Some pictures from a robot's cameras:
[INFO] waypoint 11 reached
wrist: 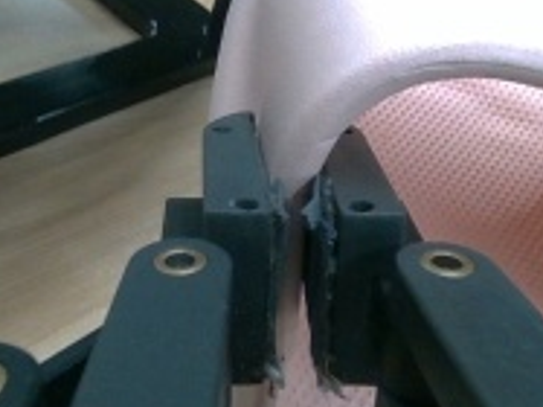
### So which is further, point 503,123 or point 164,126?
Point 164,126

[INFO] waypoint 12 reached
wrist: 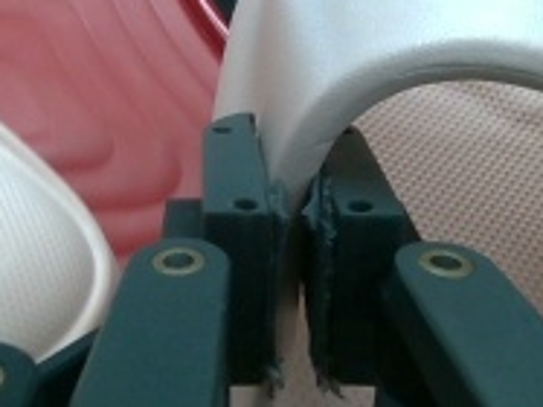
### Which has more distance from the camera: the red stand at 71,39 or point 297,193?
The red stand at 71,39

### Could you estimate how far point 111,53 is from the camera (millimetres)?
Around 269 mm

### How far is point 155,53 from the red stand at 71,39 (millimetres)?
Around 37 mm

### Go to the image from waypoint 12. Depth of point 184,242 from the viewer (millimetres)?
Around 80 mm

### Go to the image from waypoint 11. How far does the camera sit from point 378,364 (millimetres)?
Around 90 mm

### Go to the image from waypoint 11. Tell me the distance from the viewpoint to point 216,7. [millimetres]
Around 311 mm

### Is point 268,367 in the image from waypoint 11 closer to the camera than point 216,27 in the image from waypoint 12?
Yep

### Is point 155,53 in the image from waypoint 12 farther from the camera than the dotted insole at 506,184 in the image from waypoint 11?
Yep

